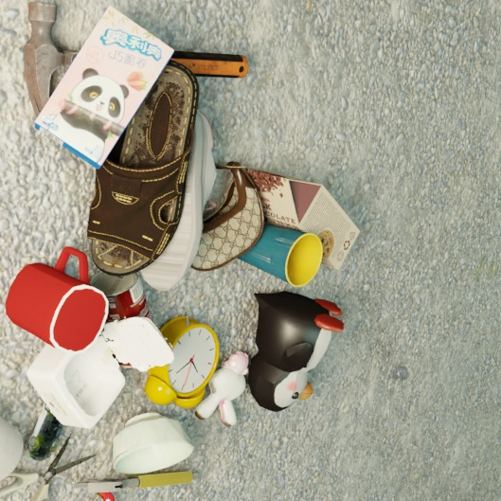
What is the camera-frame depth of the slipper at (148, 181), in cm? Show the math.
Edges: (170, 61), (132, 273)
True size across the line of sight ≈ 25.4 cm
Size in pixels = √((170 - 132)² + (273 - 61)²) = 215 px
Focal length ≈ 870 px
Distance = focal length · true size / size in pixels = 870 · 25.4 / 215 = 102.8 cm
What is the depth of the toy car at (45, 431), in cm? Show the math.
Edges: (53, 415), (32, 459)
True size across the line of sight ≈ 6.5 cm
Size in pixels = √((53 - 32)² + (459 - 415)²) = 49 px
Distance = focal length · true size / size in pixels = 870 · 6.5 / 49 = 115.4 cm
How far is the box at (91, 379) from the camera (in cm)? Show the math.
Edges: (45, 406), (149, 319)
True size across the line of sight ≈ 17.2 cm
Size in pixels = √((149 - 45)² + (406 - 319)²) = 136 px
Distance = focal length · true size / size in pixels = 870 · 17.2 / 136 = 110.0 cm
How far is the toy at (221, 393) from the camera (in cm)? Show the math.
Edges: (243, 351), (223, 424)
True size across the line of sight ≈ 11.7 cm
Size in pixels = √((243 - 223)² + (424 - 351)²) = 76 px
Distance = focal length · true size / size in pixels = 870 · 11.7 / 76 = 133.9 cm
